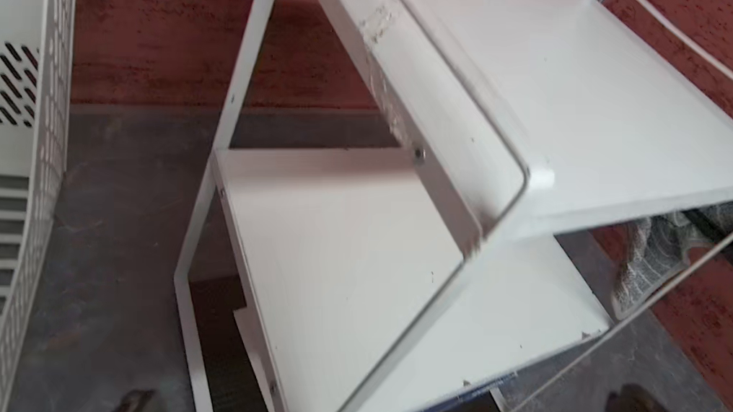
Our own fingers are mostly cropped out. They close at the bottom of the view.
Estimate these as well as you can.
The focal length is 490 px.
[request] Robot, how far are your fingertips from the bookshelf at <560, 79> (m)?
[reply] 0.207 m
